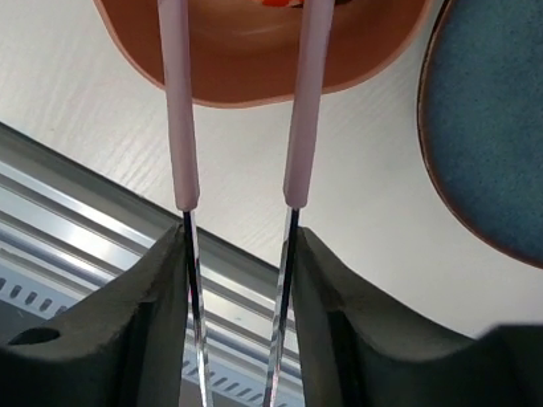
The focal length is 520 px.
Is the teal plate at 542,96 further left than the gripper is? no
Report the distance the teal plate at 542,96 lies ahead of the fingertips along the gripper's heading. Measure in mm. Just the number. 68
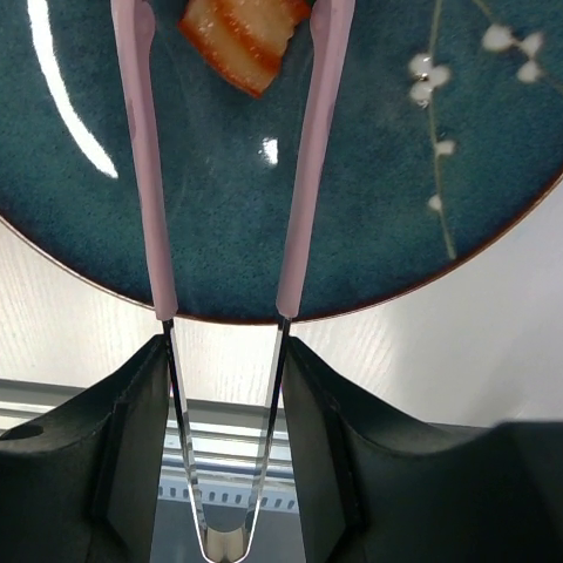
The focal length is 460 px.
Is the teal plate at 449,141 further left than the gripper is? no
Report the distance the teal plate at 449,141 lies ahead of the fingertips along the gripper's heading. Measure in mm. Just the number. 56
